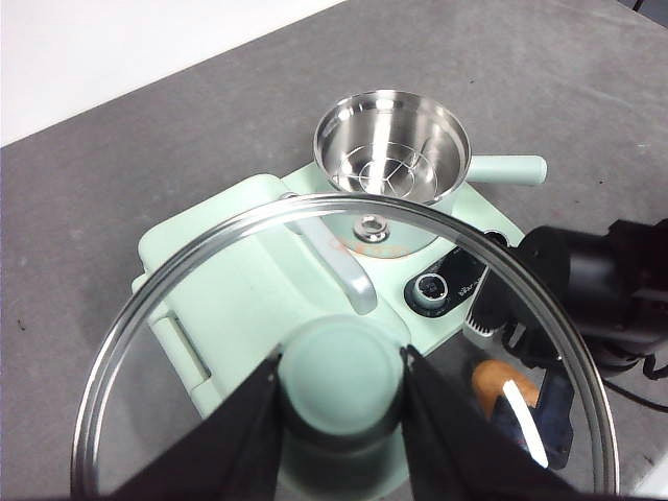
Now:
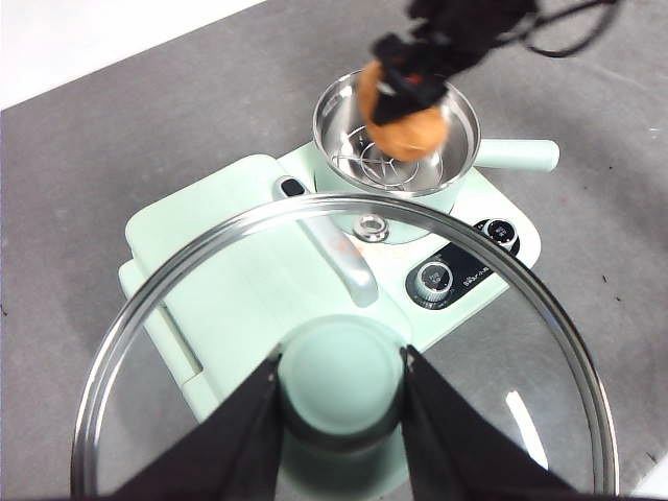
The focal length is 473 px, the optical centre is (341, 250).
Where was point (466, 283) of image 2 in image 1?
[461, 293]
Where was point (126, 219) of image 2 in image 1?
[138, 237]
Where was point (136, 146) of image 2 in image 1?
[147, 170]
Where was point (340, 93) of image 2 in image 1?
[339, 116]
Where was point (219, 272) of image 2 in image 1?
[226, 284]
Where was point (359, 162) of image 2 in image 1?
[358, 179]
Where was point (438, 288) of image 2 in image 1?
[435, 296]
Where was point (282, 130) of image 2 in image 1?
[285, 153]
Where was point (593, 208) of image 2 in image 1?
[584, 220]
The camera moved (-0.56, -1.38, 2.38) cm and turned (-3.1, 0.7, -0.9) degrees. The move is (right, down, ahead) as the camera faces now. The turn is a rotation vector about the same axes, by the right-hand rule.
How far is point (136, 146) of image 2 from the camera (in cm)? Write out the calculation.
Same point in image 1: (147, 170)
Lens distortion: small
Without the rotation = (147, 170) rotated by (3.1, -0.7, 0.9) degrees = (140, 140)
Parallax in y = 140 - 146 = -6 px, too small to triangulate
Depth: about 59.8 cm
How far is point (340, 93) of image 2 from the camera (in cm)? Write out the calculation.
Same point in image 1: (339, 116)
Lens distortion: small
Without the rotation = (339, 116) rotated by (3.1, -0.7, 0.9) degrees = (335, 88)
Parallax in x = 335 - 340 = -5 px, too small to triangulate
Depth: about 46.6 cm
